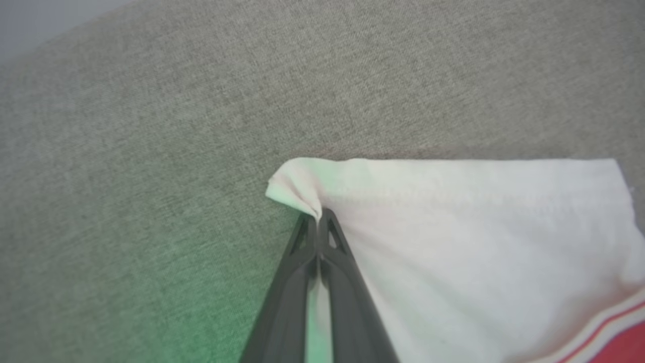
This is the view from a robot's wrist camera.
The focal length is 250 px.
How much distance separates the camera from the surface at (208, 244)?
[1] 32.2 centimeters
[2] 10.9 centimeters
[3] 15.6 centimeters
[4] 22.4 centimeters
2

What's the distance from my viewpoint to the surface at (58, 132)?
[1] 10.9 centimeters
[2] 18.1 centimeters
1

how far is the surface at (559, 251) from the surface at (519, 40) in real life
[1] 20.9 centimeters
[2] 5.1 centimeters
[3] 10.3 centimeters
3

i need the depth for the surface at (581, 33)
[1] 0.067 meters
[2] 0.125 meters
2

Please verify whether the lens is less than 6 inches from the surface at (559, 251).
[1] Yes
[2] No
1

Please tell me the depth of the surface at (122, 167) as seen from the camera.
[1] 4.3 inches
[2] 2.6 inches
1

